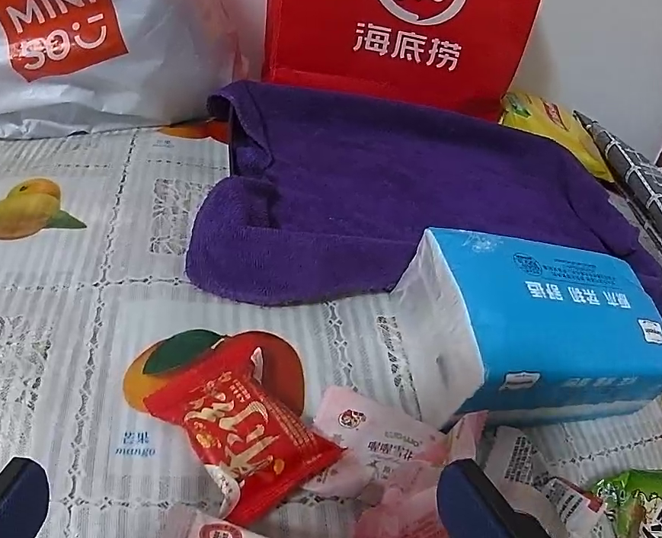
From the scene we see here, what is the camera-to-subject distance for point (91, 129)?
34.5cm

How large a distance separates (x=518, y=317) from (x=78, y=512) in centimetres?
19.9

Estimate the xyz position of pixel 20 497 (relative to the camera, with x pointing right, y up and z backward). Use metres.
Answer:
(-0.065, -0.048, -0.074)

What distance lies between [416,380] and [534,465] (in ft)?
0.243

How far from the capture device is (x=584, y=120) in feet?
1.854

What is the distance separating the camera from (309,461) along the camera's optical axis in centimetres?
17.1

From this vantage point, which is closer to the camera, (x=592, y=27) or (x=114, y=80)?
(x=114, y=80)

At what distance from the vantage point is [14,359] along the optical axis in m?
0.183

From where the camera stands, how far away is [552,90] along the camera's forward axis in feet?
1.832

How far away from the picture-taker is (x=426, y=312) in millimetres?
224

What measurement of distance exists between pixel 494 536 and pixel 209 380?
0.138 m

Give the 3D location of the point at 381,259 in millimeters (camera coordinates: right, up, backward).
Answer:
(27, 5, -246)

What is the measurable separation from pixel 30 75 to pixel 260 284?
0.830 feet

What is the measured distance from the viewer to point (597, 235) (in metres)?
0.371

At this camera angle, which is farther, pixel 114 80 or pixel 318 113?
pixel 318 113

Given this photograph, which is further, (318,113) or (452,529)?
(318,113)

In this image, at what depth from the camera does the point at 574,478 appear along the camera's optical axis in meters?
0.206
